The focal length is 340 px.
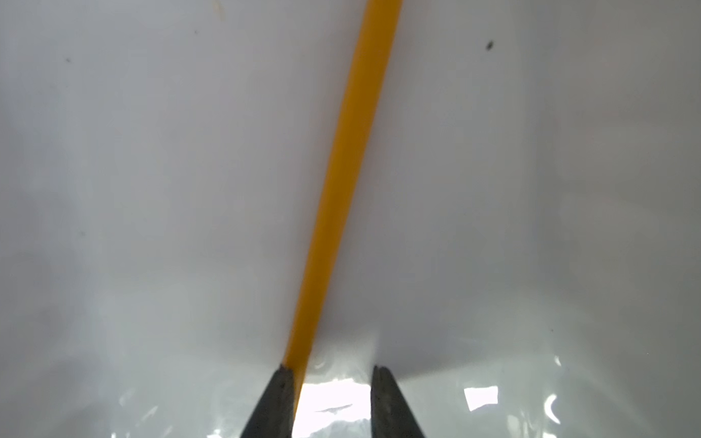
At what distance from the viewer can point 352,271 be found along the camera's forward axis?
95mm

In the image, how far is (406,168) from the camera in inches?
3.45

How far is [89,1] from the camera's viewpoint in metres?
0.075

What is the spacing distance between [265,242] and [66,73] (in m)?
0.063

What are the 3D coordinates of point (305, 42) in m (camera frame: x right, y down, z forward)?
(-0.011, -0.039, 0.078)

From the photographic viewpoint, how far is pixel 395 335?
0.327 ft

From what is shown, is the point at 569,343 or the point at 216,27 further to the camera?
the point at 569,343

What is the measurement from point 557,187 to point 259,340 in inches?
3.45

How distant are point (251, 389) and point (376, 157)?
74 mm

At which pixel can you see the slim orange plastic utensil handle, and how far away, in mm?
[355,132], 84 mm

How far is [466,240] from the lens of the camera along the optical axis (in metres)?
0.093

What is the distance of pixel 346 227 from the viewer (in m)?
0.092

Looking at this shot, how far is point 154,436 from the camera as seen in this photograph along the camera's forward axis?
107mm

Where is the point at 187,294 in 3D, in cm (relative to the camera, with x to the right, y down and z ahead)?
(-4.6, 2.0, 9.5)

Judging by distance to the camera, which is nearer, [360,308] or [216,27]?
[216,27]

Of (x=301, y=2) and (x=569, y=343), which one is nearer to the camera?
(x=301, y=2)

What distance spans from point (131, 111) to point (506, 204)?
0.319 feet

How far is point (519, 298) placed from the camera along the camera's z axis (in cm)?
9.6
